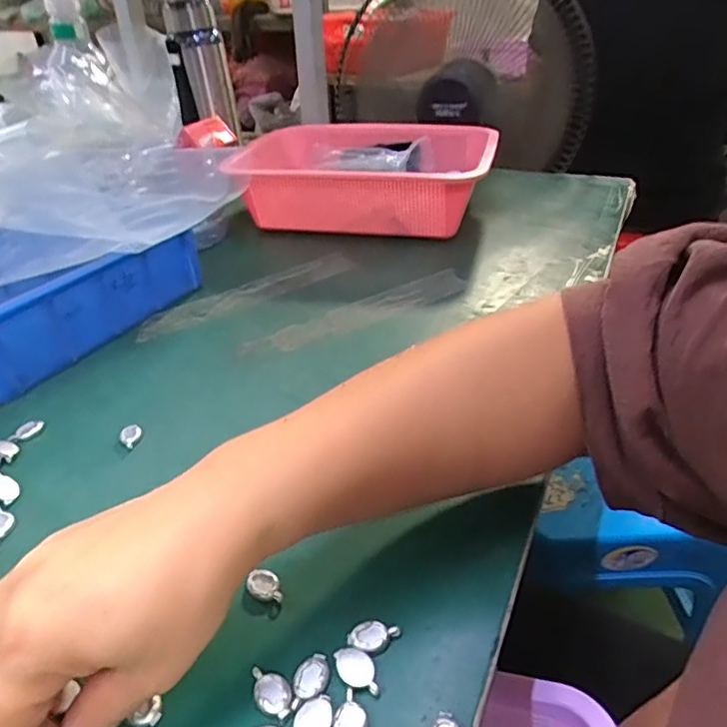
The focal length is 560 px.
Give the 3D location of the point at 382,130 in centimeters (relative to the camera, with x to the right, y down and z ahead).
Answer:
(2.5, -30.5, 73.2)

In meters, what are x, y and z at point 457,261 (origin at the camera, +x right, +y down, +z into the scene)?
(0.096, -0.104, 0.569)

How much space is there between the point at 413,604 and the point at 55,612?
0.501ft

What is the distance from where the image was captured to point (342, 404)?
0.242 meters

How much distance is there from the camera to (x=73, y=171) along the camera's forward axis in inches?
24.14

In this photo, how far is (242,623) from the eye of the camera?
0.264 meters

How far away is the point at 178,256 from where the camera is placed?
1.671 feet

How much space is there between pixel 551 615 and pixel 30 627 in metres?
0.468

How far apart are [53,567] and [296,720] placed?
0.112m

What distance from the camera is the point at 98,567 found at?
191 mm

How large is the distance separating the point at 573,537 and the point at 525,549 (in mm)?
350

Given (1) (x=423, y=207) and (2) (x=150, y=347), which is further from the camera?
(1) (x=423, y=207)

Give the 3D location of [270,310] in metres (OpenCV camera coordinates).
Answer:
(-0.085, -0.048, 0.508)

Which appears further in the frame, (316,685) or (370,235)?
(370,235)

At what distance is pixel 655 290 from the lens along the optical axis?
0.803ft

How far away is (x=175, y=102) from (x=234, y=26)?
1.110m

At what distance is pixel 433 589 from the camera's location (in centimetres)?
27.2

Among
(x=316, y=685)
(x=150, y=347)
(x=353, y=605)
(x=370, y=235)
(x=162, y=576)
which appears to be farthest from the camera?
(x=370, y=235)

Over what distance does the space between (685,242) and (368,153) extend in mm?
495

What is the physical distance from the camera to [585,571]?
2.031ft

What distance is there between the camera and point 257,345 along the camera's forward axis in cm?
46.0

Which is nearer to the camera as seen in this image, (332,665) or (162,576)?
(162,576)

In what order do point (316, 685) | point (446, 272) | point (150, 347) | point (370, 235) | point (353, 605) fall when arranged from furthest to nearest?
point (370, 235) → point (446, 272) → point (150, 347) → point (353, 605) → point (316, 685)
